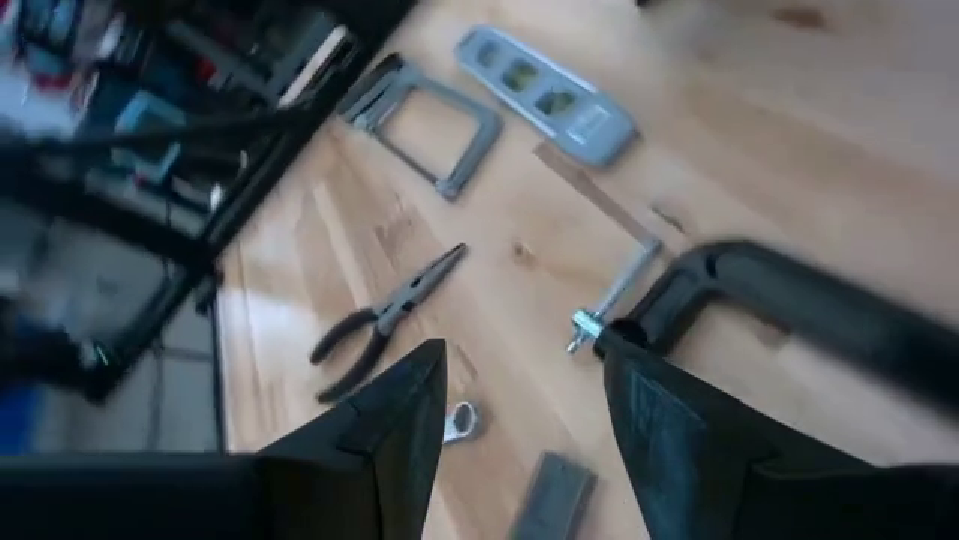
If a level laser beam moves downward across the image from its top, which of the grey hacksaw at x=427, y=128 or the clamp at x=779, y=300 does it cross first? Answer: The grey hacksaw.
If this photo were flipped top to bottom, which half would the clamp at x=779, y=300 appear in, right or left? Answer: Right.
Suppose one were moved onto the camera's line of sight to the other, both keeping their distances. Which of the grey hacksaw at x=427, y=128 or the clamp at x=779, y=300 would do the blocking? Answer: The clamp.
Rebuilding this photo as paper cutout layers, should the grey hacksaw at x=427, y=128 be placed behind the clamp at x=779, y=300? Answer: Yes.
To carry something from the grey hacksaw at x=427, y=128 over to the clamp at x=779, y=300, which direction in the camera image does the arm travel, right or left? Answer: Right.
